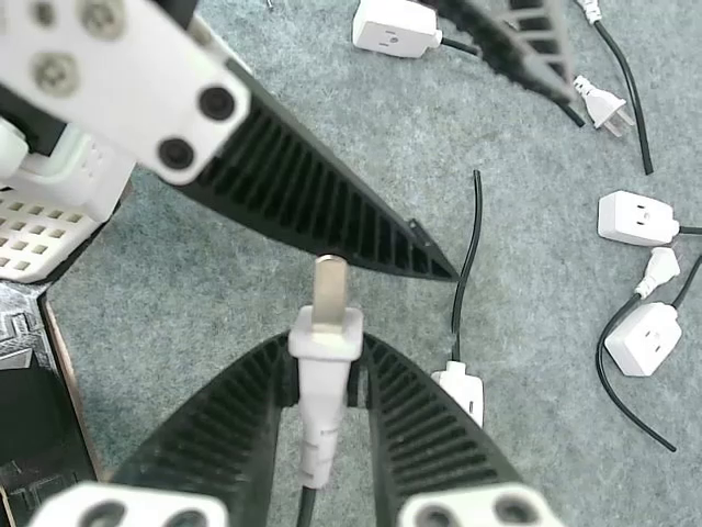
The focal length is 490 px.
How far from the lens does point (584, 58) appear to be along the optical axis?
0.39 metres

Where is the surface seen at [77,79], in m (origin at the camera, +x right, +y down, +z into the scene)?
(-0.041, -0.026, 0.071)

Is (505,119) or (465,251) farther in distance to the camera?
(505,119)

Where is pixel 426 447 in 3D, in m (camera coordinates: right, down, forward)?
(0.012, 0.033, 0.090)

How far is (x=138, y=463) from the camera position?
3.17 inches

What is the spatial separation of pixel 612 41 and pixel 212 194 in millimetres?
396

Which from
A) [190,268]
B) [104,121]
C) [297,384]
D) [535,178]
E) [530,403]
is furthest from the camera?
[535,178]

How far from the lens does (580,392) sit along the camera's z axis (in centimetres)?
33.1

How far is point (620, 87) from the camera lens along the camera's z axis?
1.279ft

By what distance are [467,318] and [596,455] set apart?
0.408ft

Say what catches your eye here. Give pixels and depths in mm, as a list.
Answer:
- white two-prong plug [326, 328]: 110 mm

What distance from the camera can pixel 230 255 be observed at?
28.4 cm

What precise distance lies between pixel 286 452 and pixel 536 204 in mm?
232

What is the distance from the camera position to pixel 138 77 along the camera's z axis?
74 mm

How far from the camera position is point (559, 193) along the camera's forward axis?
0.35 m

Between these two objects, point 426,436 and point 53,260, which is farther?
point 53,260

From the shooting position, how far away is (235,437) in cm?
8.9

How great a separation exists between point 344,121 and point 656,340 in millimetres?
252
